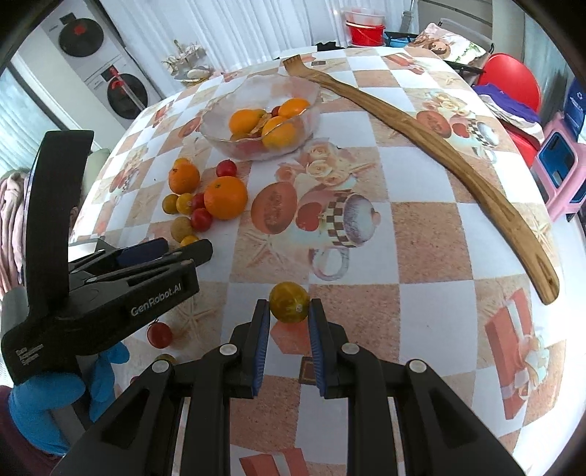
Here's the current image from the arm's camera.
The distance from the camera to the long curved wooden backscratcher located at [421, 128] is 16.9 cm.
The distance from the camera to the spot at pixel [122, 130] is 100.2 cm.
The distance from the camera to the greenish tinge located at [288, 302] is 11.6 cm.
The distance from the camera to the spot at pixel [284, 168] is 20.4 cm.
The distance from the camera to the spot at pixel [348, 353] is 7.4 cm.
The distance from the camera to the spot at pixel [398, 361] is 11.9 cm.
